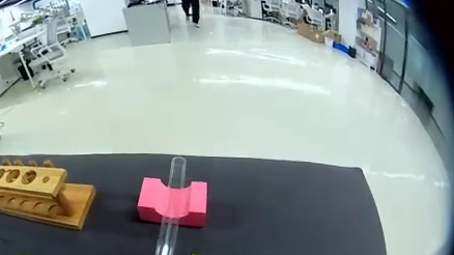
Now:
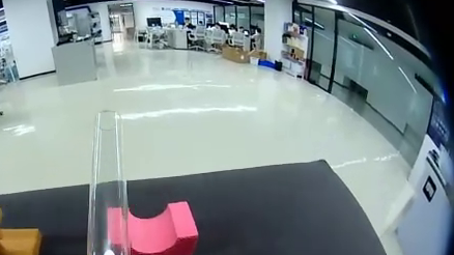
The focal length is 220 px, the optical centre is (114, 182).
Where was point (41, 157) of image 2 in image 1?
[111, 115]
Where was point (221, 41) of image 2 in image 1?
[296, 16]
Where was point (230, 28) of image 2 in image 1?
[305, 3]
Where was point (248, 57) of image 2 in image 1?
[323, 37]
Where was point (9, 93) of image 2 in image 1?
[81, 51]
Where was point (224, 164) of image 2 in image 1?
[287, 146]
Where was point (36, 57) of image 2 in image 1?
[107, 17]
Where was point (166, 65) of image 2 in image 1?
[240, 34]
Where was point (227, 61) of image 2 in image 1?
[302, 38]
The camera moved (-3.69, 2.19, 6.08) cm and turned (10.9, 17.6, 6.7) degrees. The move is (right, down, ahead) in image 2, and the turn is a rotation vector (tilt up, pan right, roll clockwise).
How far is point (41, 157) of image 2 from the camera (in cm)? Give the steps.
Match in image 1: (111, 115)
Lens distortion: small
Without the rotation = (111, 115) rotated by (-10.9, -17.6, -6.7) degrees = (37, 161)
Disparity in x = 37 - 41 = -4 px, too small to triangulate
Depth ~ 185.8 cm
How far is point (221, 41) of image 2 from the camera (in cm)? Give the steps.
Match in image 1: (296, 16)
Lens distortion: too large to triangulate
Depth ~ 455.1 cm
